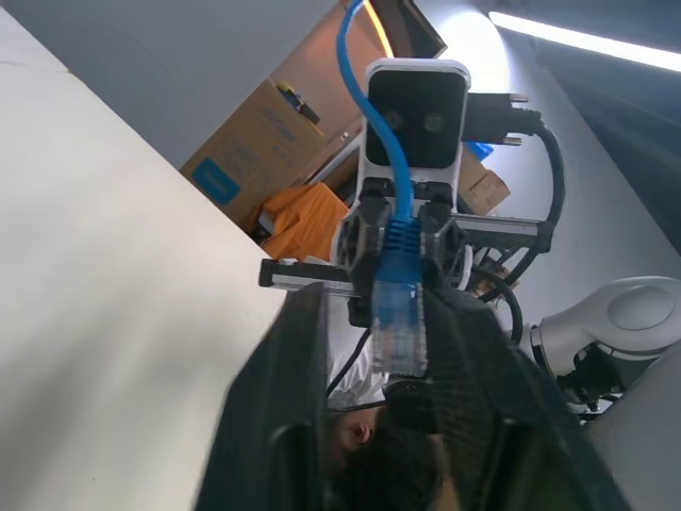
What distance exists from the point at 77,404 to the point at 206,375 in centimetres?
10.8

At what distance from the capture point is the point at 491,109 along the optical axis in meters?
0.178

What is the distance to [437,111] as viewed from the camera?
0.573 ft

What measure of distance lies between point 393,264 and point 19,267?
0.253 meters

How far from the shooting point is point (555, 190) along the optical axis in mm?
177

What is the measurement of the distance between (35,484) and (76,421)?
0.036 meters

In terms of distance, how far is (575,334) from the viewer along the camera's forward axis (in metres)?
0.307

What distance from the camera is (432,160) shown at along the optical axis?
0.606ft

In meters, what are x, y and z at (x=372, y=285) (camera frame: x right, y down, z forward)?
(0.008, 0.007, 0.100)

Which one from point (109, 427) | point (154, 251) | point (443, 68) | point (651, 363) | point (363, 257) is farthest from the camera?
point (154, 251)

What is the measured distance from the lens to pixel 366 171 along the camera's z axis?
19.6 centimetres

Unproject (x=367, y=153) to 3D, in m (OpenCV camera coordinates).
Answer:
(0.012, -0.047, 0.192)

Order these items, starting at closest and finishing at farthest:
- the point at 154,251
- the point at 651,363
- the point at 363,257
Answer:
the point at 363,257 → the point at 651,363 → the point at 154,251

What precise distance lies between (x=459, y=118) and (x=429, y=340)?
0.117 meters

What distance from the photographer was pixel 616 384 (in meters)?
0.288

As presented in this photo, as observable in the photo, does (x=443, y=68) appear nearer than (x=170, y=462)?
Yes

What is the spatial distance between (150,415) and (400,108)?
0.223 m

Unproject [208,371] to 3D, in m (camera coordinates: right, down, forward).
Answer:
(-0.102, 0.088, 0.324)

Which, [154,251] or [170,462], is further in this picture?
[154,251]

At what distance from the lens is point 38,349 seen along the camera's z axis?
22.2 centimetres

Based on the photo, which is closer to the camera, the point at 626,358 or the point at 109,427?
the point at 109,427

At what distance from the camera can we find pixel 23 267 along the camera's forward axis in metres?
0.252

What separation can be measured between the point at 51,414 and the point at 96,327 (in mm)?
71
